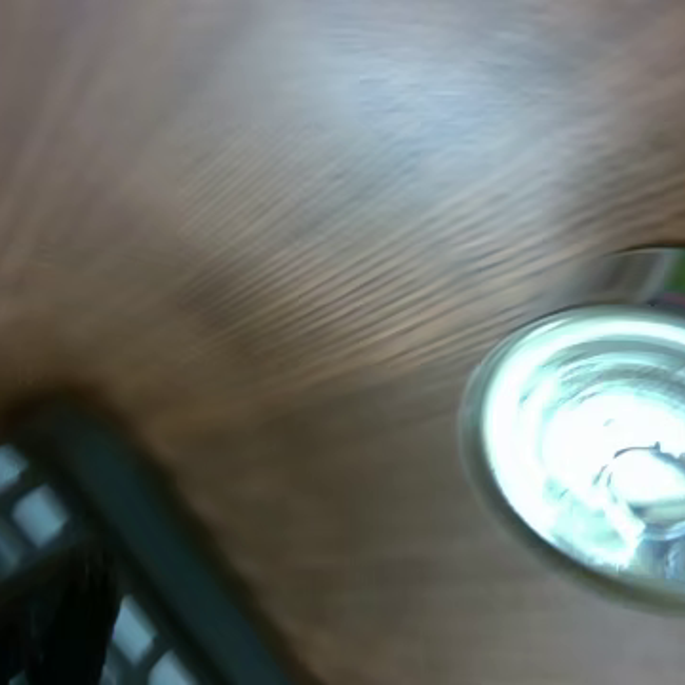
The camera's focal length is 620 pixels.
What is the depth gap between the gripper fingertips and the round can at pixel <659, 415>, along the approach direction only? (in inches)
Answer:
1.0 inches
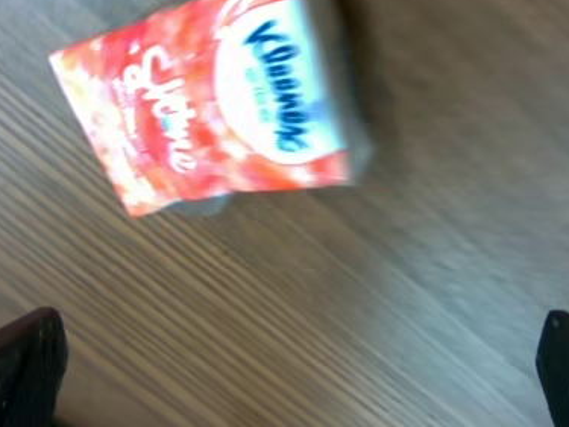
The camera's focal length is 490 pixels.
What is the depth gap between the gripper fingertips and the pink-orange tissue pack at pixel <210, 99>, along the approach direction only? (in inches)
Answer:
1.5 inches
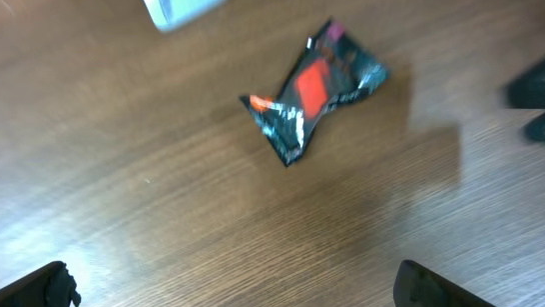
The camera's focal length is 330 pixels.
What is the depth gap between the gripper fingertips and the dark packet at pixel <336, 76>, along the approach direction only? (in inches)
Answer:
9.8 inches
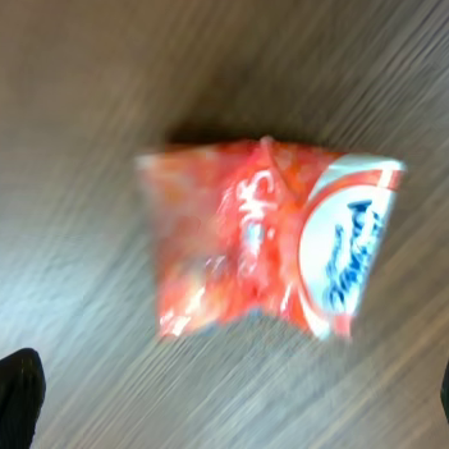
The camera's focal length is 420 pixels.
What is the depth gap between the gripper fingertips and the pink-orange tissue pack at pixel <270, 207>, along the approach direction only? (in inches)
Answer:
1.4 inches
